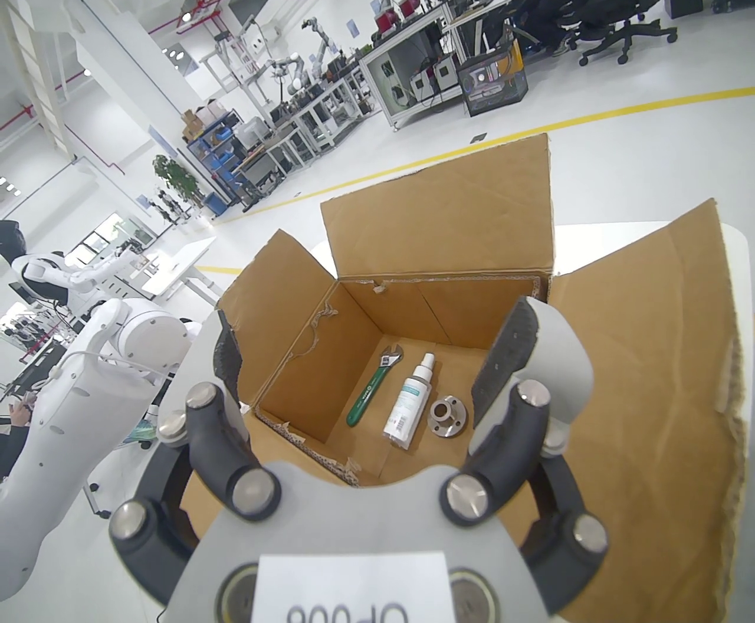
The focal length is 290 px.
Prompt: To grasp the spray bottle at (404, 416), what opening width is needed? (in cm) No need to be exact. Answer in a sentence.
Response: The spray bottle at (404, 416) is approximately 4 cm in width.

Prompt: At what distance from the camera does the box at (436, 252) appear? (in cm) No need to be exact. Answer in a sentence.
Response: In camera coordinates, the box at (436, 252) has a depth of 33 cm.

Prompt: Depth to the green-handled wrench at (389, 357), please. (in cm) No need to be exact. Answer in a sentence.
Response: The camera sees the green-handled wrench at (389, 357) at a depth of 49 cm.

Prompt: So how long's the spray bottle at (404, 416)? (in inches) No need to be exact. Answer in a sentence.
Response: Tip to tip, the spray bottle at (404, 416) measures about 5 in.

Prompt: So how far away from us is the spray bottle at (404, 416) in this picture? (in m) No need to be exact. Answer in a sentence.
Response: The distance between the lens and the spray bottle at (404, 416) is 0.37 m.

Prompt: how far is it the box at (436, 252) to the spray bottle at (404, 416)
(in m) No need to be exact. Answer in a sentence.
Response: Measured in 3D, the distance from the box at (436, 252) to the spray bottle at (404, 416) is 0.22 m.

